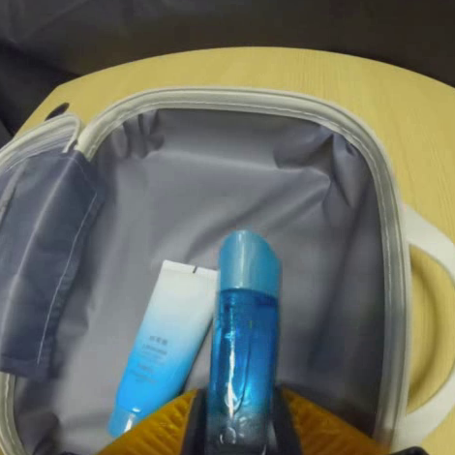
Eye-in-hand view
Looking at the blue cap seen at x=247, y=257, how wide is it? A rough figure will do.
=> 38 millimetres
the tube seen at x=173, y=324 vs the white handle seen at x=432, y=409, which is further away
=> the tube
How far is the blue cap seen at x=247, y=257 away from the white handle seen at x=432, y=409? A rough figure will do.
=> 153 millimetres
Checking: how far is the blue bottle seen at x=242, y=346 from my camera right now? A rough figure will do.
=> 156 millimetres
